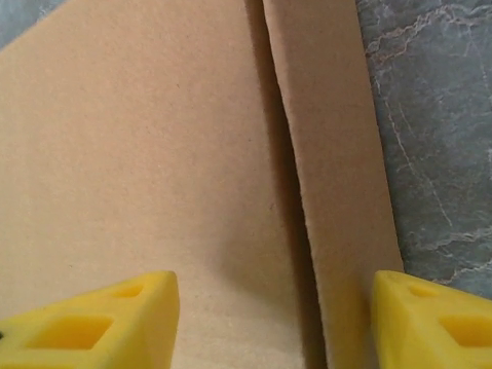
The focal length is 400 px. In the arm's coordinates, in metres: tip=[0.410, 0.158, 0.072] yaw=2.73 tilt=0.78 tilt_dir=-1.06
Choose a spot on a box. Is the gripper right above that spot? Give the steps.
Box: pixel (179, 123)
Where the gripper would land: (274, 289)
Offset right in the image ≈ -0.025 m
Offset up in the image ≈ 0.039 m
Image right, in the arm's axes = (cos(yaw), sin(yaw)) = (cos(2.73), sin(2.73)) = (-0.916, 0.400)
Image up, in the arm's axes = (-sin(yaw), cos(yaw)) = (-0.400, -0.916)
Move = offset right × image right + offset up × image up = -0.025 × (-0.916, 0.400) + 0.039 × (-0.400, -0.916) = (0.007, -0.046) m
Target = tip + move = (0.410, 0.158) + (0.007, -0.046) = (0.417, 0.112) m
Length of the move = √(0.007² + (-0.046)²) = 0.047 m
Lined up (within 0.02 m)? 0.047 ≥ 0.02, so no
